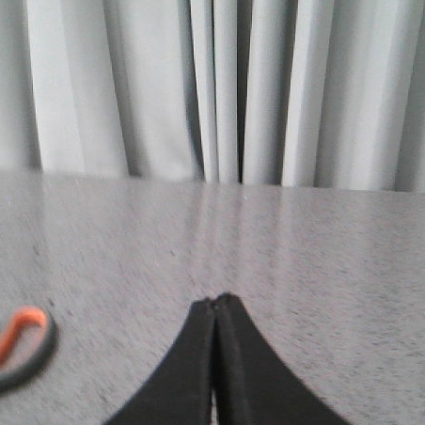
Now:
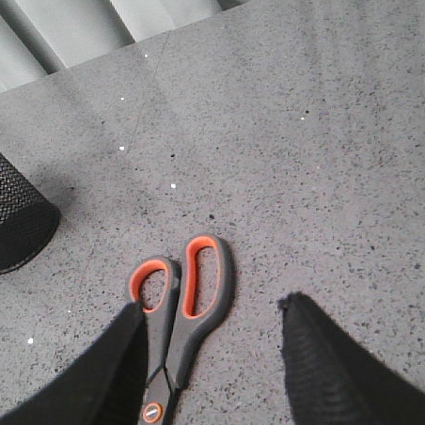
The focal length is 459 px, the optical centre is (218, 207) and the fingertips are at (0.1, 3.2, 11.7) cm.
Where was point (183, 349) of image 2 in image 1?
out of view
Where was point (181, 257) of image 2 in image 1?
[3, 321]
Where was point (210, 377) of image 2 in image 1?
out of view
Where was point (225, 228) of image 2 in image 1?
[61, 315]
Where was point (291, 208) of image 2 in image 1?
[132, 313]
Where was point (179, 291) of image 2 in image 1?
out of view
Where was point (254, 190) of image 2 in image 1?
[103, 293]
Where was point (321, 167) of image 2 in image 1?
[170, 292]
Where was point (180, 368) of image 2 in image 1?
out of view
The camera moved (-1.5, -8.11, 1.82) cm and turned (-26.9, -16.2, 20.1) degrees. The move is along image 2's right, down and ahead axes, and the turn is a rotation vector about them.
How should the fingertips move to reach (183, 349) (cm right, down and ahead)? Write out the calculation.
Same point in image 1: out of view, so can't triangulate
Depth by eye ≈ 26.6 cm
Right of the camera = (x - centre x) * depth / focal length = (183 - 218) * 26.6 / 459 = -2.0 cm
Down from the camera = (y - centre y) * depth / focal length = (349 - 207) * 26.6 / 459 = 8.2 cm
From the fingertips = (right, down, depth) - fingertips = (-2.0, 8.2, 26.6) - (0.1, 3.2, 11.7) = (-2.1, 5.0, 14.9) cm
If I closed now, would that point be between the fingertips? no
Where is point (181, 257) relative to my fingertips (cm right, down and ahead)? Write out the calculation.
Same point in image 1: (3, 321)
Lens distortion: small
Corrected for the turn = (3, 321) rotated by (26.9, 16.2, -20.1) degrees = (159, 143)
Disparity in y = 143 - 257 = -114 px
Pixels from centre = 143 - 207 = -64 px
Depth = (focal length * move down - pixels from centre * move ahead) / disparity = (459 * (-8.11) - (-64) * 1.82) / (-114) = (-3722.49 - (-116.48)) / (-114) = -3606.01 / (-114) = 31.6 cm
Right of the camera = (x - centre x) * depth / focal length = (181 - 218) * 31.6 / 459 = -2.5 cm
Down from the camera = (y - centre y) * depth / focal length = (257 - 207) * 31.6 / 459 = 3.4 cm
From the fingertips = (right, down, depth) - fingertips = (-2.5, 3.4, 31.6) - (0.1, 3.2, 11.7) = (-2.6, 0.2, 19.9) cm
If I closed now, would that point be between the fingertips? no
